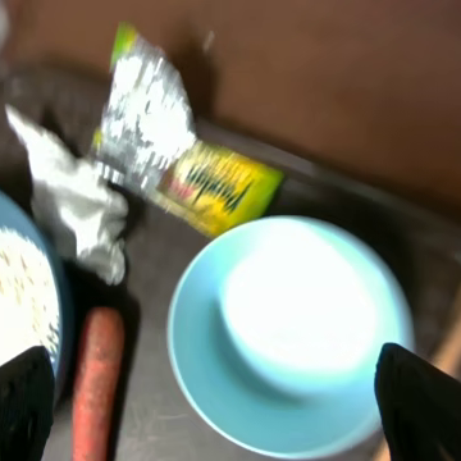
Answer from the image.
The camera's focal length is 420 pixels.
To keep the foil wrapper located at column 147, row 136 in the shot while discarding one half, left or right, which half goes?
right
Which side should I shove the foil wrapper from, right or left, so it slides out of the frame across the closer side edge?
right
